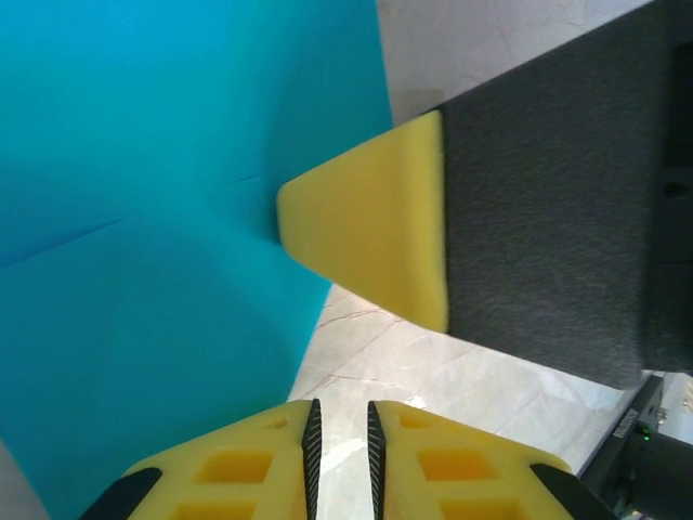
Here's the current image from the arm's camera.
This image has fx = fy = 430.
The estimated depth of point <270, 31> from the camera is 0.085 m.
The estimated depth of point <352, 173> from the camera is 0.071 m.
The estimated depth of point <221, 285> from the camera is 0.086 m.
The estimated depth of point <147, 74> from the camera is 0.071 m.
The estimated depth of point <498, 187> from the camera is 0.061 m.
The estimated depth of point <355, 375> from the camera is 0.117 m.
